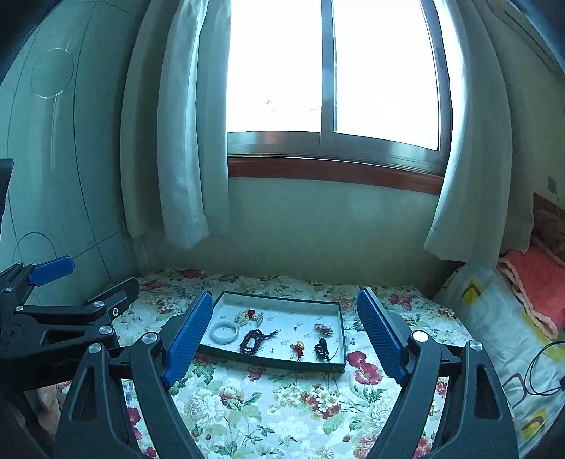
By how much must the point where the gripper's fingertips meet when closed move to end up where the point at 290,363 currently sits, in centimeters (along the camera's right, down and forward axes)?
(1.0, 21.5, 24.8)

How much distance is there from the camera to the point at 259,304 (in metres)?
0.58

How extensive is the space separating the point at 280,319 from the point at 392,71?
3.328 ft

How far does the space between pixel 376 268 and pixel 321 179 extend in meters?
0.40

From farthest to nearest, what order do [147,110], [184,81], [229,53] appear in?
[147,110] > [229,53] > [184,81]

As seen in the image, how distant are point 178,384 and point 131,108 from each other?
2.696 feet

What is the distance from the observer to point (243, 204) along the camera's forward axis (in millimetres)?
750

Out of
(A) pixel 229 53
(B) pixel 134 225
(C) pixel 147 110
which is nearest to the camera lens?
(A) pixel 229 53

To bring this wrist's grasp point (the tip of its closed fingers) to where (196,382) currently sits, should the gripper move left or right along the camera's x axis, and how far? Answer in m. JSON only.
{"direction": "left", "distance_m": 0.178}

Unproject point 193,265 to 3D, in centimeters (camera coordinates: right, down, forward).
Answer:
(-37.0, 11.8, 81.7)

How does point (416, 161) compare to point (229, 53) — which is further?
point (416, 161)

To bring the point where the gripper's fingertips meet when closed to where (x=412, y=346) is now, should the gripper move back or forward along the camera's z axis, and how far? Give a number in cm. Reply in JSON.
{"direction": "back", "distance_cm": 6.2}

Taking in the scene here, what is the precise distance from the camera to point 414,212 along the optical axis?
0.70 metres

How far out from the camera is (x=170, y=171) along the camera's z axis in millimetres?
521

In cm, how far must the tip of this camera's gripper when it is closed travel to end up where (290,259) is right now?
67.4

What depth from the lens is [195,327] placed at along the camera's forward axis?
0.09m

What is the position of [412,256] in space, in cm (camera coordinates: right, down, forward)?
(50.4, 7.9, 75.2)

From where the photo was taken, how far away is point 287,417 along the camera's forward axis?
0.919 ft

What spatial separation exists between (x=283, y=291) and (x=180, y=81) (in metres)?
0.71

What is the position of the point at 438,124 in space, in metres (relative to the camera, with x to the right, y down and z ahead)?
(0.655, -0.481, 0.662)

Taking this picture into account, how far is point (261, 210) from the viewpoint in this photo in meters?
0.75

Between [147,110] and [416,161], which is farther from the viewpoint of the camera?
[416,161]

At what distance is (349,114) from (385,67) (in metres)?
0.30

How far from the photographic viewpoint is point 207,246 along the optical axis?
30.95 inches

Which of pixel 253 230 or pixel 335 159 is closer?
pixel 335 159

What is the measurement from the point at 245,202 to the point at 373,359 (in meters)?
0.62

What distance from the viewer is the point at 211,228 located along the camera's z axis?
2.231ft
